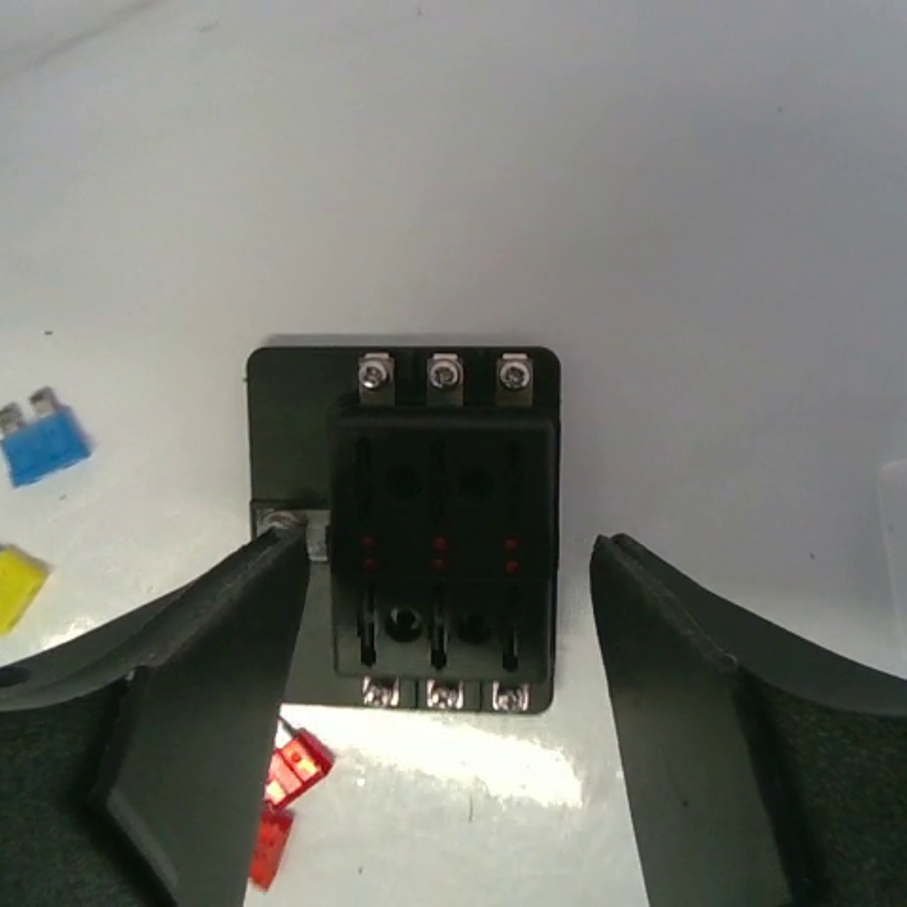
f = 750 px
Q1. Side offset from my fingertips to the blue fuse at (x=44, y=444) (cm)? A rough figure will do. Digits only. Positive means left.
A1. 9

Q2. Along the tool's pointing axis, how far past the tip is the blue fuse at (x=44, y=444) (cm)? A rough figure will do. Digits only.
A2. 3

